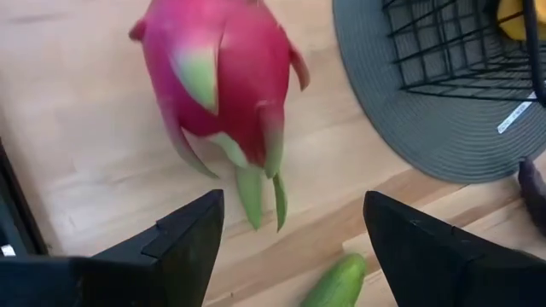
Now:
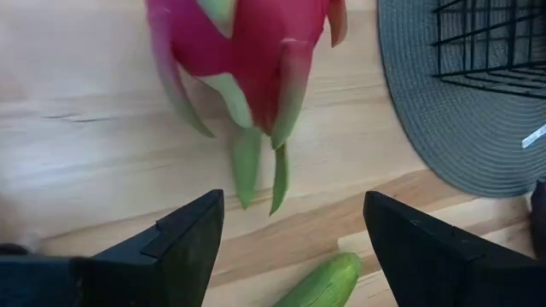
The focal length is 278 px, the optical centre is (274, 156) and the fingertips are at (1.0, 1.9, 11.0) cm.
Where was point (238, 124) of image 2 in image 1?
[238, 165]
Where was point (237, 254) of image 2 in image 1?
[256, 269]
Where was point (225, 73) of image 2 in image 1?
[221, 132]
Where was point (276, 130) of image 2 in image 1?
[268, 164]
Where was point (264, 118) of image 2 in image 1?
[257, 157]
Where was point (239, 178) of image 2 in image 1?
[247, 206]
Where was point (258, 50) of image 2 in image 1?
[240, 114]
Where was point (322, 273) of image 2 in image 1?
[332, 275]
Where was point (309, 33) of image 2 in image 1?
[277, 93]
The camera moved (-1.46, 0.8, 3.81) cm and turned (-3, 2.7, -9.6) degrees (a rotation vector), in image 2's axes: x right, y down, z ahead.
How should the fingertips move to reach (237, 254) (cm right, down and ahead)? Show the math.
Same point in image 1: (256, 269)
Lens distortion: small
Without the rotation = (256, 269) rotated by (3, -2.7, 9.6) degrees = (226, 247)
Parallax in x = 226 − 237 = -11 px
Pixels from centre = 226 − 274 = -48 px
Depth = (focal length × move right − pixels from centre × move ahead) / parallax = (278 × (-1.46) − (-48) × 3.81) / (-11) = (-405.88 − (-182.88)) / (-11) = -223 / (-11) = 20.3 cm
Right of the camera = (x − centre x) × depth / focal length = (237 − 274) × 20.3 / 278 = -2.7 cm
Down from the camera = (y − centre y) × depth / focal length = (254 − 156) × 20.3 / 278 = 7.2 cm
From the fingertips = (right, down, depth) − fingertips = (-2.7, 7.2, 20.3) − (1.0, 1.9, 11.0) = (-3.7, 5.3, 9.3) cm
Would closing now pinch that exact spot? no
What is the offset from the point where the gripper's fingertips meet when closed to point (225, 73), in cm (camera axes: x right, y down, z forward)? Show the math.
Same point in image 1: (221, 132)
Lens distortion: small
Without the rotation = (221, 132) rotated by (3, -2.7, 9.6) degrees = (213, 107)
Parallax in y = 107 − 73 = 34 px
Pixels from centre = 107 − 156 = -49 px
Depth = (focal length × move down − pixels from centre × move ahead) / parallax = (278 × 0.8 − (-49) × 3.81) / 34 = (222.4 − (-186.69)) / 34 = 409.09 / 34 = 12.0 cm
Right of the camera = (x − centre x) × depth / focal length = (225 − 274) × 12.0 / 278 = -2.1 cm
Down from the camera = (y − centre y) × depth / focal length = (73 − 156) × 12.0 / 278 = -3.6 cm
From the fingertips = (right, down, depth) − fingertips = (-2.1, -3.6, 12.0) − (1.0, 1.9, 11.0) = (-3.1, -5.5, 1.0) cm
Would closing now pinch that exact spot? no
